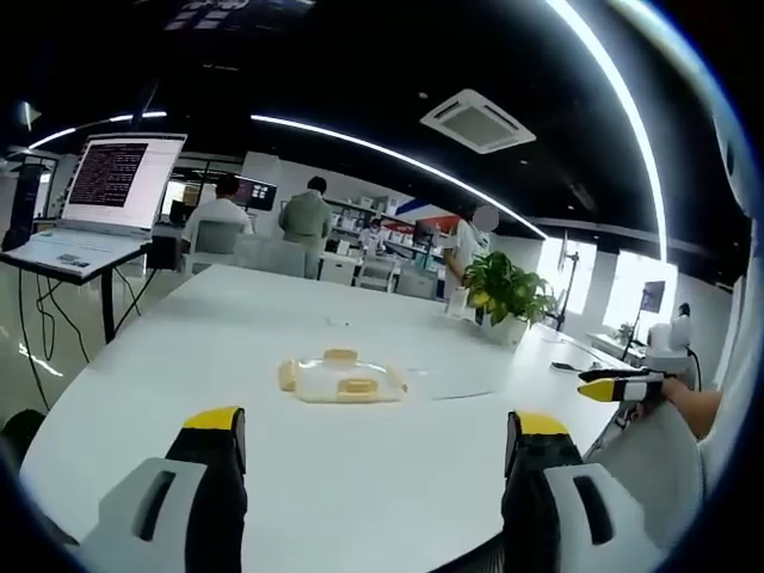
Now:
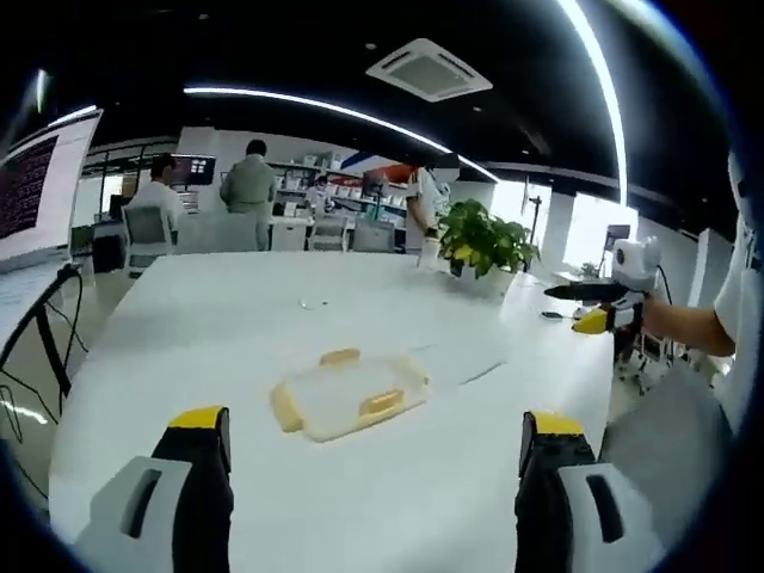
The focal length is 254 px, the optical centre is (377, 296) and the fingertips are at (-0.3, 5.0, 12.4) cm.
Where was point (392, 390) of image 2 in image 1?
[367, 379]
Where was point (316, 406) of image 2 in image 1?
[309, 379]
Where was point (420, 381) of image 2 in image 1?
[399, 385]
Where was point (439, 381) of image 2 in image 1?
[420, 393]
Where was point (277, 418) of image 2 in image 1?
[279, 382]
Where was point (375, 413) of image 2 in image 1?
[351, 393]
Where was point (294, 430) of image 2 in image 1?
[289, 390]
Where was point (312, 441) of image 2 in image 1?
[299, 400]
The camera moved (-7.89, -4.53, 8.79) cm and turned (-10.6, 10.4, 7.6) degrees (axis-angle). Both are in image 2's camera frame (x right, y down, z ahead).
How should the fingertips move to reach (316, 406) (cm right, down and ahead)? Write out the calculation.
In image 1: (309, 379)
Lens distortion: small
Without the rotation = (309, 379) rotated by (10.6, -10.4, -7.6) degrees = (270, 344)
Disparity in y = 344 − 406 = -62 px
Pixels from centre = 344 − 296 = 48 px
Depth = (focal length × move down − pixels from centre × move ahead) ÷ disparity = (254 × (-4.53) − 48 × 8.79) ÷ (-62) = (-1150.62 − 421.92) ÷ (-62) = -1572.54 ÷ (-62) = 25.4 cm
Right of the camera ≈ -6.6 cm
Down from the camera ≈ 12.0 cm
From the fingertips = (right, down, depth) − fingertips = (-6.6, 12.0, 25.4) − (-0.3, 5.0, 12.4) = (-6.3, 7.0, 13.0) cm
Would closing now pinch that exact spot? no
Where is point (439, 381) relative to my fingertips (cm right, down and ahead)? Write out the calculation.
In image 1: (420, 393)
Lens distortion: small
Without the rotation = (420, 393) rotated by (10.6, -10.4, -7.6) degrees = (381, 338)
Disparity in x = 381 − 439 = -58 px
Pixels from centre = 381 − 377 = 4 px
Depth = (focal length × move right − pixels from centre × move ahead) ÷ disparity = (254 × (-7.89) − 4 × 8.79) ÷ (-58) = (-2004.06 − 35.16) ÷ (-58) = -2039.22 ÷ (-58) = 35.2 cm
Right of the camera ≈ 9.2 cm
Down from the camera ≈ 12.6 cm
From the fingertips = (right, down, depth) − fingertips = (9.2, 12.6, 35.2) − (-0.3, 5.0, 12.4) = (9.5, 7.6, 22.8) cm
Would closing now pinch that exact spot? no
